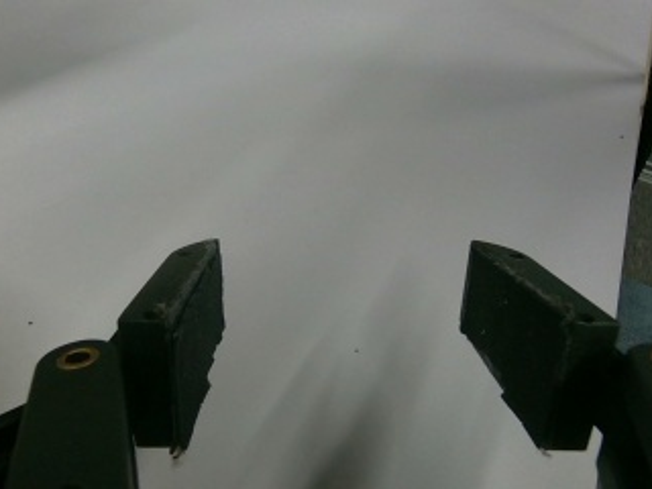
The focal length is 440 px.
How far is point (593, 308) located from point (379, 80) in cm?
19.9

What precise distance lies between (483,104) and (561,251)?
0.318 ft

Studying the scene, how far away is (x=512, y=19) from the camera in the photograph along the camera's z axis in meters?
0.301

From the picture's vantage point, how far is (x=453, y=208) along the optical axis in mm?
190

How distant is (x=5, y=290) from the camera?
0.150m

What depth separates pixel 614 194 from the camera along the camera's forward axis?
20.2 cm

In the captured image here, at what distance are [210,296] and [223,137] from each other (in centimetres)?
13.8

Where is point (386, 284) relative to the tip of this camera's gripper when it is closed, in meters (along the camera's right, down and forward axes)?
(0.018, 0.007, 0.050)

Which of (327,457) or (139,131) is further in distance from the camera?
(139,131)

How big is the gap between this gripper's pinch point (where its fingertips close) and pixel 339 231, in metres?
0.065

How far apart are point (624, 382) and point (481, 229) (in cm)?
12.1

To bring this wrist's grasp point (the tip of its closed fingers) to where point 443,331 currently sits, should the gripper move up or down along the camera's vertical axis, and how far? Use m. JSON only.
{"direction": "down", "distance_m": 0.022}

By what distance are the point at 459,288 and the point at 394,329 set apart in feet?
0.103

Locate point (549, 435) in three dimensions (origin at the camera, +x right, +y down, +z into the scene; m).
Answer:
(0.037, 0.032, 0.076)

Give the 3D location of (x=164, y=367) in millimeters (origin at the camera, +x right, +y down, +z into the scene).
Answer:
(-25, 19, 66)

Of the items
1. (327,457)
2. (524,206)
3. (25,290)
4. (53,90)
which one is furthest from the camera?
(53,90)

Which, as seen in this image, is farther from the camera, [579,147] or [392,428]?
[579,147]

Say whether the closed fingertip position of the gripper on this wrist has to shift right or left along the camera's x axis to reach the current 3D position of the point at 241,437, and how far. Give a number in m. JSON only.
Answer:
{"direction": "left", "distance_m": 0.029}

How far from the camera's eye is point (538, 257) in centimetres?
17.7

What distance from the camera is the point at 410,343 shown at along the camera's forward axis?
0.150 m

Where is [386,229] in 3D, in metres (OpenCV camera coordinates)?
(0.024, -0.006, 0.180)

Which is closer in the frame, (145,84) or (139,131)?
(139,131)

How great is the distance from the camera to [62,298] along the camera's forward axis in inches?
5.90

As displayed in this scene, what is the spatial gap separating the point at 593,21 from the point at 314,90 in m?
0.213

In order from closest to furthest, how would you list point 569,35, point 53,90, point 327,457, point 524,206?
point 327,457 → point 524,206 → point 53,90 → point 569,35

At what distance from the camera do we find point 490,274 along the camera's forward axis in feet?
0.308

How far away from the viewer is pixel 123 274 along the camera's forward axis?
0.158 metres
